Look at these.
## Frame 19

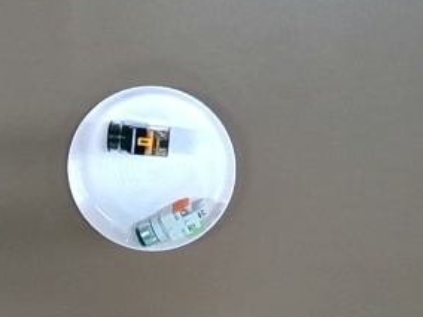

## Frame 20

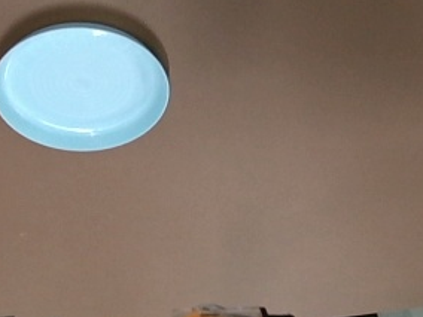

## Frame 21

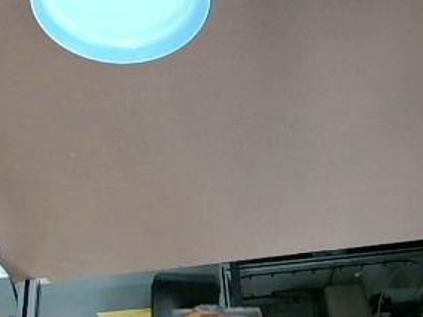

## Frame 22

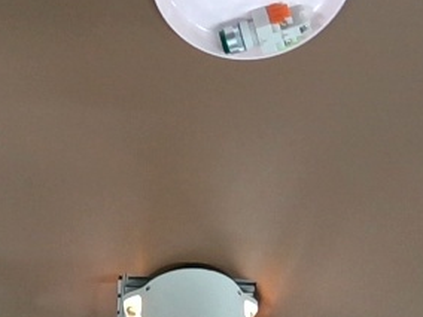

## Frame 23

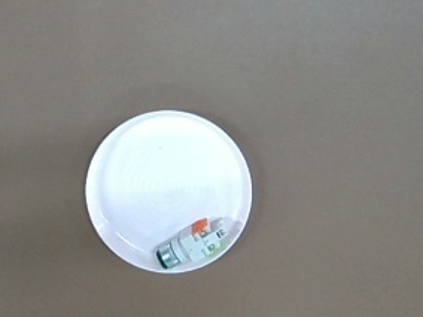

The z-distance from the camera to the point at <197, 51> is 0.63 m.
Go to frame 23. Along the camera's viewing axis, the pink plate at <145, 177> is 0.65 m out.
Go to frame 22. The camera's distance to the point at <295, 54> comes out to 0.58 m.
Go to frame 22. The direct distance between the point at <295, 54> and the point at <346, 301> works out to 0.42 m.
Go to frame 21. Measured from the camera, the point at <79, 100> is 0.76 m away.
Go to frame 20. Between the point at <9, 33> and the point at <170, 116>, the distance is 0.21 m.
